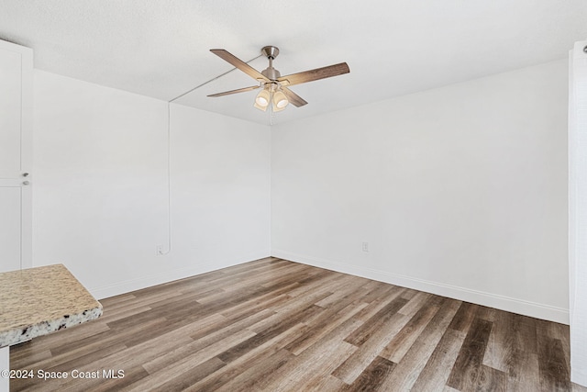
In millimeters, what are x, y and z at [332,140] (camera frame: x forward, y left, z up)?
(4047, -578, 829)

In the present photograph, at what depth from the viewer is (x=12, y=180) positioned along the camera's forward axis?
6.98 ft

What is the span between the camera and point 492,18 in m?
1.87

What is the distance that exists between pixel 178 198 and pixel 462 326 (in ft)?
11.4

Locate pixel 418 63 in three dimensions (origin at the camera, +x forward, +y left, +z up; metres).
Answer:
(2.51, -1.15, 1.21)

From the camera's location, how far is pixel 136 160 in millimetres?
3287

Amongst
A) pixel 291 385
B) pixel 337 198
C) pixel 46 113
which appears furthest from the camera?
pixel 337 198

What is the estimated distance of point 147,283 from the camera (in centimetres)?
335

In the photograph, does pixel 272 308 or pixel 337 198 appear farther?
pixel 337 198

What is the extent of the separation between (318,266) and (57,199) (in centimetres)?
328

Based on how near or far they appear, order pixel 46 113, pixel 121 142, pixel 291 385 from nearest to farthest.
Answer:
pixel 291 385, pixel 46 113, pixel 121 142

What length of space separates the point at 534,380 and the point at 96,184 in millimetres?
4085

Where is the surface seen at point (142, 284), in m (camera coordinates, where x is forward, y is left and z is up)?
(3.31, 1.83, -1.07)

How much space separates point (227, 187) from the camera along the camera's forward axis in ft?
13.9

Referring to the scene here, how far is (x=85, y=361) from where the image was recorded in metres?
1.89

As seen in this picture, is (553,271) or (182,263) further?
(182,263)

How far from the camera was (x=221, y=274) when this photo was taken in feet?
12.5

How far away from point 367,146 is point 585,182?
2221 mm

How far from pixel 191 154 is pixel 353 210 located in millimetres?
2395

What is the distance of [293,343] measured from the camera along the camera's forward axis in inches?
82.9

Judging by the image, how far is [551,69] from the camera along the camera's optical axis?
8.03 feet

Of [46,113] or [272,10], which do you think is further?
[46,113]

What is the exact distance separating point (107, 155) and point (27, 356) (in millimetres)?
1958
